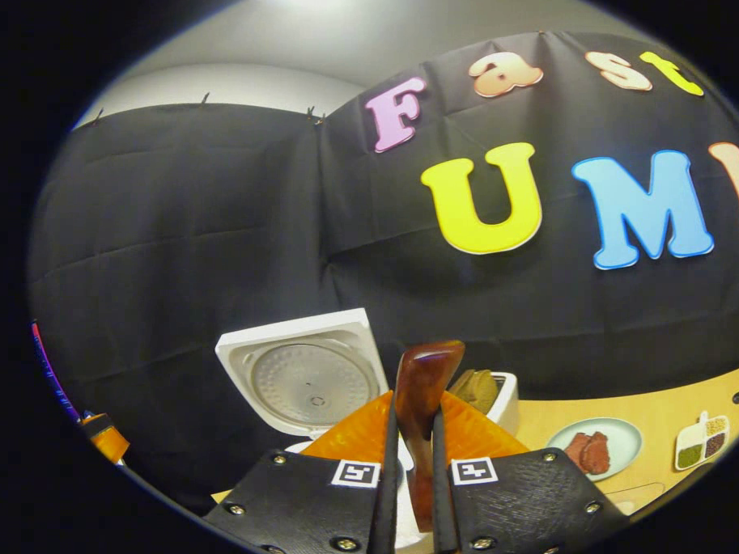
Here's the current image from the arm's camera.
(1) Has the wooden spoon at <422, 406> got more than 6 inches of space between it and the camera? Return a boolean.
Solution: false
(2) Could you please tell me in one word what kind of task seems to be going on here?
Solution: Cooking
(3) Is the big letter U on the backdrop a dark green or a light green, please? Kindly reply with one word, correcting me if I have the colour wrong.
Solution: Yellow
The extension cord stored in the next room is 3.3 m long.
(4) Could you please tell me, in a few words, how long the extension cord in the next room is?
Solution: 3.3 m long
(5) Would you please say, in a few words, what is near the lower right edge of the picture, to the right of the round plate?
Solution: A small divided dish with colourful contents
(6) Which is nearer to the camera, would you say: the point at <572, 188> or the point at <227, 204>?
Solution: the point at <572, 188>
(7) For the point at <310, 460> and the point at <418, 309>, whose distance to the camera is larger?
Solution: the point at <418, 309>
